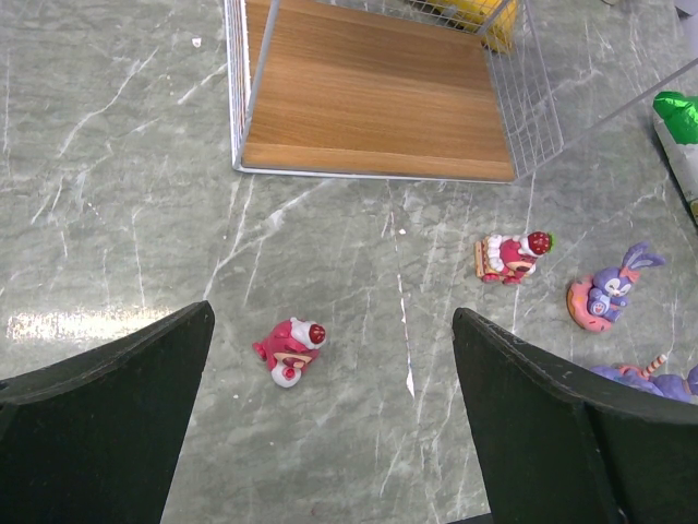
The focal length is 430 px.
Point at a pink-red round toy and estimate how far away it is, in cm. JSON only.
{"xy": [291, 346], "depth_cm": 29.1}
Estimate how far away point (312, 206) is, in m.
0.385
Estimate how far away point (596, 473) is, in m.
0.062
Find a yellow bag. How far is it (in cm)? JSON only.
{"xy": [469, 15], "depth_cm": 49.9}
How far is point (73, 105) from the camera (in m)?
0.336
